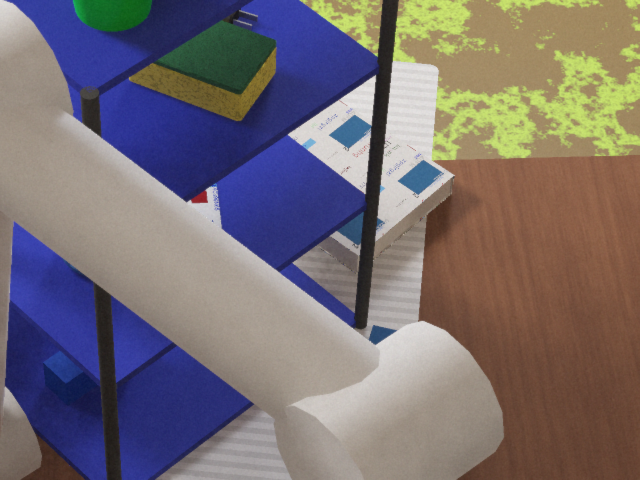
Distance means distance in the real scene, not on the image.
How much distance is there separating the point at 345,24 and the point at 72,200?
233.5cm

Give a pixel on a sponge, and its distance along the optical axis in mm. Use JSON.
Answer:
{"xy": [215, 70], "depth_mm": 1636}

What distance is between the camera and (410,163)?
209.0cm

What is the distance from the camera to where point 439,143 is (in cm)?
333.8

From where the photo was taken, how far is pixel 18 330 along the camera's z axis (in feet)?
6.39

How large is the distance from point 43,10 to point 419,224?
0.70m

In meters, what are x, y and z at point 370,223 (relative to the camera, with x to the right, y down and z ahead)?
(0.048, -0.016, 1.857)

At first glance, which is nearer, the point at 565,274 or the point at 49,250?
the point at 49,250

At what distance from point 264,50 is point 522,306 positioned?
0.49 metres

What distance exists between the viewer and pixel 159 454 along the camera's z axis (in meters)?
1.86

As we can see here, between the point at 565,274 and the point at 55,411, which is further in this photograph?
the point at 565,274

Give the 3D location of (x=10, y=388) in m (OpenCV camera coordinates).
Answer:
(-0.299, 0.143, 1.900)

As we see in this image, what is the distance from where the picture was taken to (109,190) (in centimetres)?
122.6

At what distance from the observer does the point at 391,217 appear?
2039 millimetres

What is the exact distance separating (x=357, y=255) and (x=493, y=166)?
221mm

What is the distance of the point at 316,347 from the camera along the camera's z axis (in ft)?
4.00

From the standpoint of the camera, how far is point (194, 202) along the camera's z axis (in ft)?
6.00

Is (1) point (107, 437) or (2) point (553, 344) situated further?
(2) point (553, 344)
